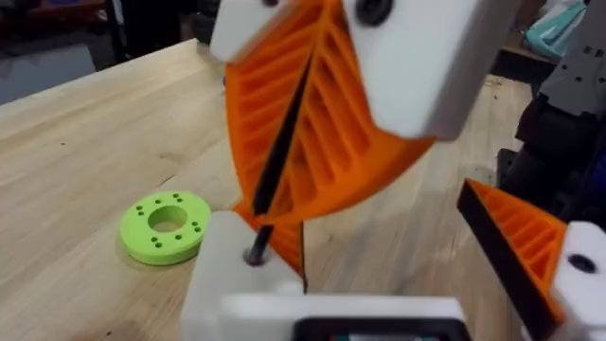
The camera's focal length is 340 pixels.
### delta depth the spot at pixel (436, 285) vs the spot at pixel (506, 287)?
219 mm behind.

### Tell me the depth offset from the spot at pixel (418, 46) to the holder at (232, 275).
Approximately 27 mm.

### Roughly how much farther back than the spot at pixel (250, 184) is the spot at pixel (215, 183)?
My estimate is 284 mm.

### From where the camera sits, does the spot at pixel (335, 62) lie nearer than the spot at pixel (377, 266)? Yes or no?
yes

### How far are the spot at pixel (215, 183) and the holder at (232, 275) from each other?
Around 326 mm.

